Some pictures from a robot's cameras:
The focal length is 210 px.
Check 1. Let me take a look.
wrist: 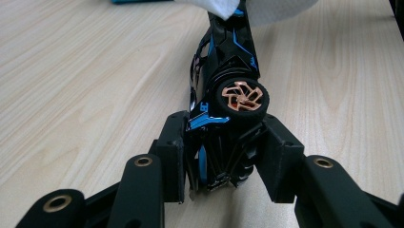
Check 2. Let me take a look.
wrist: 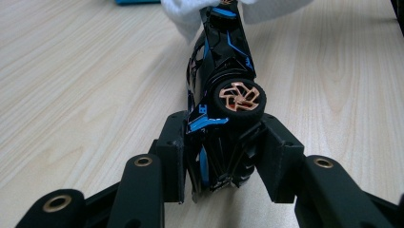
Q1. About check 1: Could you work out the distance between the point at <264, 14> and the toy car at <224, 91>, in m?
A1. 0.126

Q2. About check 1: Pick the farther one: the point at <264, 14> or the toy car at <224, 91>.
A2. point at <264, 14>

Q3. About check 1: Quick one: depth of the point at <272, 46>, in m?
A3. 0.211

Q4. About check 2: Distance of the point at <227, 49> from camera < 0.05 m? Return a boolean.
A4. false

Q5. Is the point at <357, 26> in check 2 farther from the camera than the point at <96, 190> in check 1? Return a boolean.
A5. true

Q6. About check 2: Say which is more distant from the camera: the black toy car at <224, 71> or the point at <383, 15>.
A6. point at <383, 15>

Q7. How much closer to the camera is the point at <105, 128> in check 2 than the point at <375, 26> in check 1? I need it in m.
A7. 0.074

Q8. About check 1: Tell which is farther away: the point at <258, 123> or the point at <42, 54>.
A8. point at <42, 54>

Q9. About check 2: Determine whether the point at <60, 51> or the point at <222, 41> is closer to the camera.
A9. point at <222, 41>

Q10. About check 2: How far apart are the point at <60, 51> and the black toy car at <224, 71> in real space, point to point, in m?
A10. 0.209

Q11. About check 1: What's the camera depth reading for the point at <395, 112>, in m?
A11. 0.157

